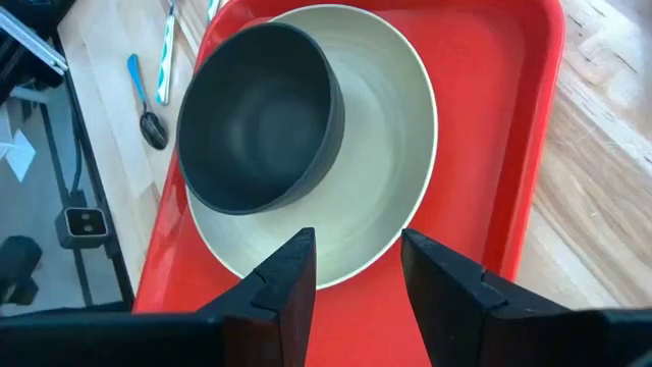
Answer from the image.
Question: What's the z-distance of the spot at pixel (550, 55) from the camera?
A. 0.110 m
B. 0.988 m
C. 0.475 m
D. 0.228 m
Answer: D.

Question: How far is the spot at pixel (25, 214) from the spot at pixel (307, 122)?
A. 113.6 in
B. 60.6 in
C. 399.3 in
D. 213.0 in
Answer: A.

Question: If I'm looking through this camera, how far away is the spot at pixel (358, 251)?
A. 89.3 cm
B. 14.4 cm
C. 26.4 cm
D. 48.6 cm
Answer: C.

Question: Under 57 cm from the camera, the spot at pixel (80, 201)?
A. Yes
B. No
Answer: A.

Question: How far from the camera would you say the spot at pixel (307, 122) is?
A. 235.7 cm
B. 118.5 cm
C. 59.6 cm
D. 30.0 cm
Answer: D.

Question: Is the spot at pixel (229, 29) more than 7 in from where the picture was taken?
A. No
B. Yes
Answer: B.

